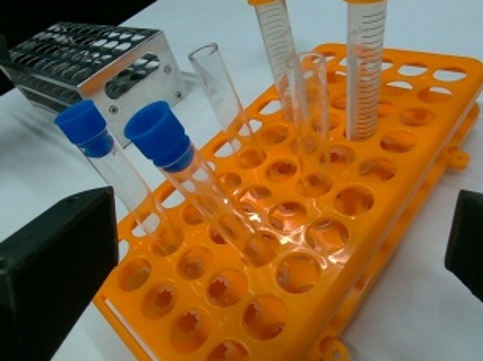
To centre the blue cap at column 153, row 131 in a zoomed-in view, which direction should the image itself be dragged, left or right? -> right
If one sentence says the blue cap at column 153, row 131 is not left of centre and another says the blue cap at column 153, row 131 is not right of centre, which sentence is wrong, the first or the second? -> the first
